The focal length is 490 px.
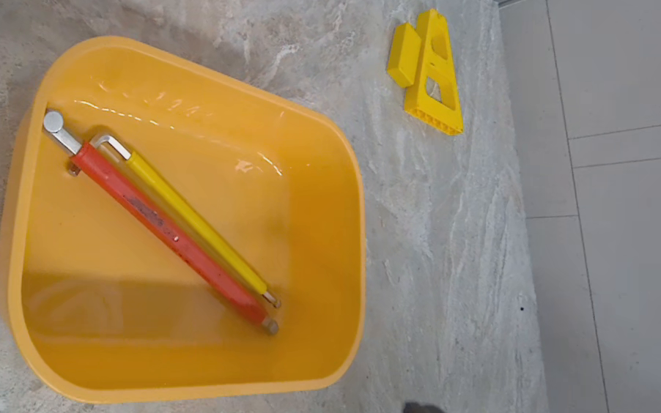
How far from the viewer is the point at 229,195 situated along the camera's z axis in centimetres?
35.3

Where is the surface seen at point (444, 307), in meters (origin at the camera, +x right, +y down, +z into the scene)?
(0.107, 0.096, 0.595)

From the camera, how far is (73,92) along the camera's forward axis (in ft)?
0.837

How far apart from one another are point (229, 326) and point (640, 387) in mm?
611

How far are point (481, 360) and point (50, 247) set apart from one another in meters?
0.523

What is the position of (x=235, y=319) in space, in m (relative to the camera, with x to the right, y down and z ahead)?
(-0.069, 0.075, 0.354)

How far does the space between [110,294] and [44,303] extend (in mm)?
41

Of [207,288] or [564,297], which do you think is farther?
[564,297]

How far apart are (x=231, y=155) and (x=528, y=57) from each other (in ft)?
1.956

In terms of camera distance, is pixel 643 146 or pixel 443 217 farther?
pixel 643 146

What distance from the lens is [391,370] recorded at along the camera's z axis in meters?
0.507

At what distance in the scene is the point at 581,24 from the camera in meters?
0.785

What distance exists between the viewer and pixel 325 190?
384 mm

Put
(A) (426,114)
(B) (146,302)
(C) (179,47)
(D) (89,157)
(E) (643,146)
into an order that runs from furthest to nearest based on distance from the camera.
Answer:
(E) (643,146) > (A) (426,114) > (C) (179,47) > (B) (146,302) > (D) (89,157)

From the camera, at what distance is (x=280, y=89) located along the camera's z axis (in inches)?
16.29

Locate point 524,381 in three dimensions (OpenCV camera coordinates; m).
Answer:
(0.217, 0.195, 0.736)

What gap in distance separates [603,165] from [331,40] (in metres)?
0.459

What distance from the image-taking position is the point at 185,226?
0.315m

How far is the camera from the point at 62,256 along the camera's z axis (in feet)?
0.828

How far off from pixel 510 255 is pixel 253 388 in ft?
1.748

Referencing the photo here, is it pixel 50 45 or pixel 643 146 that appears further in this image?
pixel 643 146

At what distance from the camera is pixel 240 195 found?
14.28 inches

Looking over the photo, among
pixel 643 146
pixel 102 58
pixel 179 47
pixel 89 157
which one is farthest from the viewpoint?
pixel 643 146
